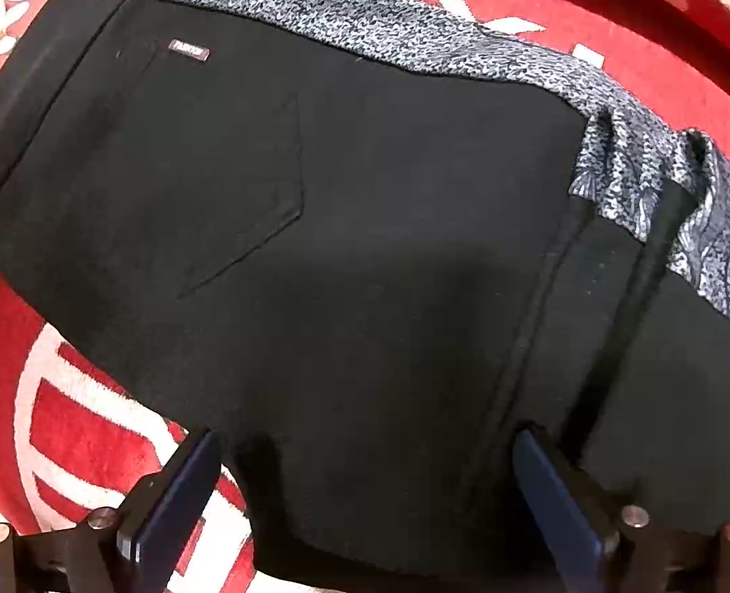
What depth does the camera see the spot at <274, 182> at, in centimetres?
14.6 centimetres
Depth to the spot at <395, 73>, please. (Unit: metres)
0.148 metres
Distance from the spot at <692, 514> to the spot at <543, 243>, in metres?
0.107 metres
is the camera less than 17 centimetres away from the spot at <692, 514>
yep
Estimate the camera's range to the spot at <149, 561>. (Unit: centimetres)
6.3 centimetres
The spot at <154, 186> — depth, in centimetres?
14.7 centimetres
